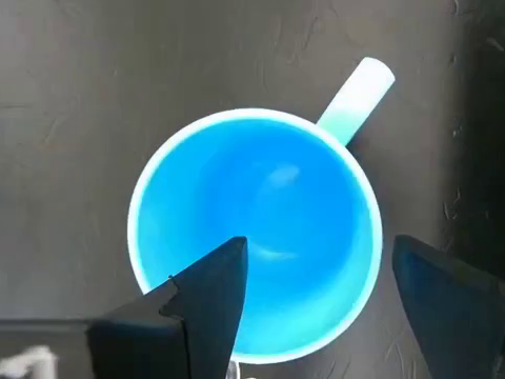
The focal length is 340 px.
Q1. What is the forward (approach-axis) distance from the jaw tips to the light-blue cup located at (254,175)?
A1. roughly 9.1 cm

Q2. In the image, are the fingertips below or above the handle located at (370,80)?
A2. below

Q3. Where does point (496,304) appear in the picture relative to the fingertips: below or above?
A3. below

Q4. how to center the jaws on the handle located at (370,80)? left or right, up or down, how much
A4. right by 1.9 cm and up by 5.0 cm

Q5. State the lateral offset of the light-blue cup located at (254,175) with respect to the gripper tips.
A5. left by 2.9 cm

